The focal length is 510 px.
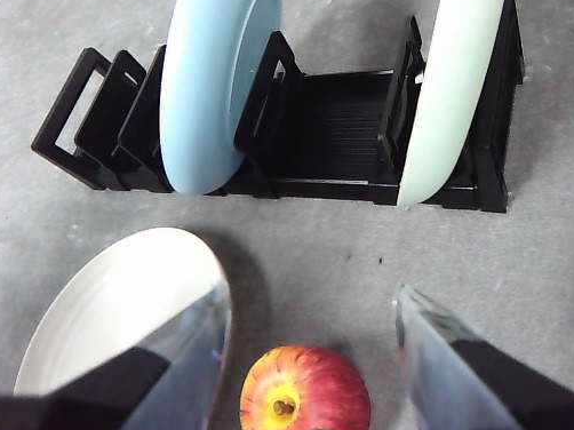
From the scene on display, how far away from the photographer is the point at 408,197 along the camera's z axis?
0.28 meters

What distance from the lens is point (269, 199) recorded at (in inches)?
16.98

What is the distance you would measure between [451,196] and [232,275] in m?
0.18

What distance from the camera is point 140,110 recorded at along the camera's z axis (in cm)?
44.2

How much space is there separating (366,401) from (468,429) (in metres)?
0.22

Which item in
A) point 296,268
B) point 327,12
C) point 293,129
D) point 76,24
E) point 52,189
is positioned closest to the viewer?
point 296,268

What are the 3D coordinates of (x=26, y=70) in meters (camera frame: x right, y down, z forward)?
(-0.355, -0.198, 0.722)

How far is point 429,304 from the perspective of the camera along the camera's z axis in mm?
118

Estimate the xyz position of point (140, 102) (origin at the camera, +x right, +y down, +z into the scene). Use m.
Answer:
(-0.124, -0.095, 0.440)

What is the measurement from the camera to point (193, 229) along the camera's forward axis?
455 mm

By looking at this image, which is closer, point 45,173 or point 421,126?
point 421,126

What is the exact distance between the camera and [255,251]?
0.41 m

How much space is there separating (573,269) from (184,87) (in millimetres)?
249

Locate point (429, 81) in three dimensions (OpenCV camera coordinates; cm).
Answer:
(6.1, -5.7, 21.6)

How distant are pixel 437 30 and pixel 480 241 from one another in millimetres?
171

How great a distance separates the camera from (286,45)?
41.6 cm

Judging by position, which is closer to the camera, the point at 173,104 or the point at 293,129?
the point at 173,104

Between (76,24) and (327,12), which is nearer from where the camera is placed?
(327,12)

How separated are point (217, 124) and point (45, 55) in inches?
20.17

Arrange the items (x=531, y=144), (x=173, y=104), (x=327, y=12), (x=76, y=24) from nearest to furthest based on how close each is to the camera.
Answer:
(x=173, y=104) < (x=531, y=144) < (x=327, y=12) < (x=76, y=24)

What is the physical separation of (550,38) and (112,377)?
1.309 feet

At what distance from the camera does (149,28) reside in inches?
24.94

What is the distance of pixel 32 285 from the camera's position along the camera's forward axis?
51.6 cm
